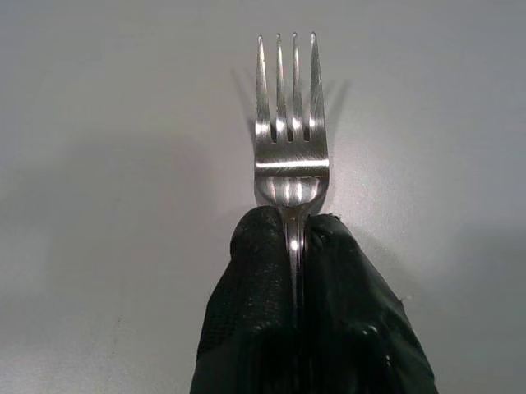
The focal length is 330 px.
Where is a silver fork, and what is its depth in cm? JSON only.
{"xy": [291, 156], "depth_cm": 11.4}
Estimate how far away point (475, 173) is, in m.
0.11
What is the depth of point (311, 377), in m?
0.07
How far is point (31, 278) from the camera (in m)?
0.11
